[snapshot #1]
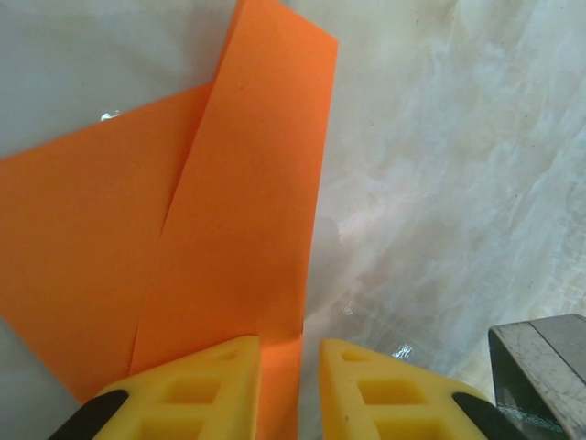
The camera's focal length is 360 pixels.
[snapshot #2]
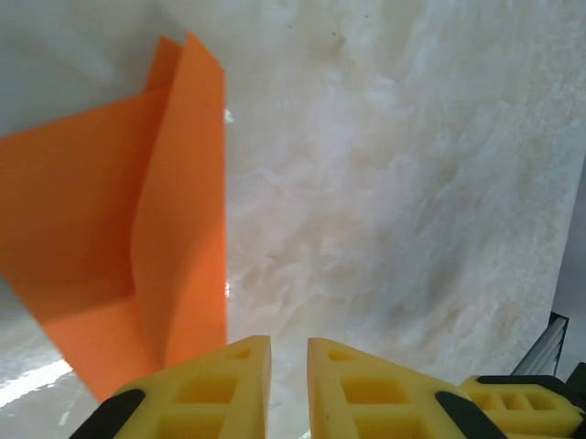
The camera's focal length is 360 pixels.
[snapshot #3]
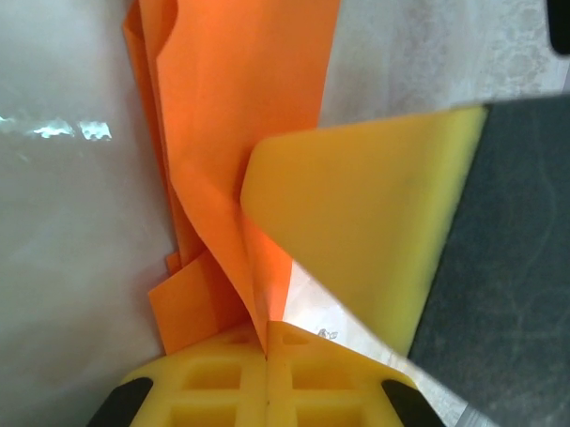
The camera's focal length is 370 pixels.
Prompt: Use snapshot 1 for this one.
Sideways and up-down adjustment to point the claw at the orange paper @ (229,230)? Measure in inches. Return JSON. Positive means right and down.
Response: {"right_in": -0.5, "down_in": -1.4}

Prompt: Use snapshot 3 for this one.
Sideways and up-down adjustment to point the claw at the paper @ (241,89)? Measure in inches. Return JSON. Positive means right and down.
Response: {"right_in": -0.2, "down_in": -2.4}

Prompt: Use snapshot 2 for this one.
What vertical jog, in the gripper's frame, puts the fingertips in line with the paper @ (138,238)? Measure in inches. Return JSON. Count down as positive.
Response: {"down_in": -0.8}

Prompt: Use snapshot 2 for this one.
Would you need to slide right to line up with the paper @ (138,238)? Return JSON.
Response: {"result": false}

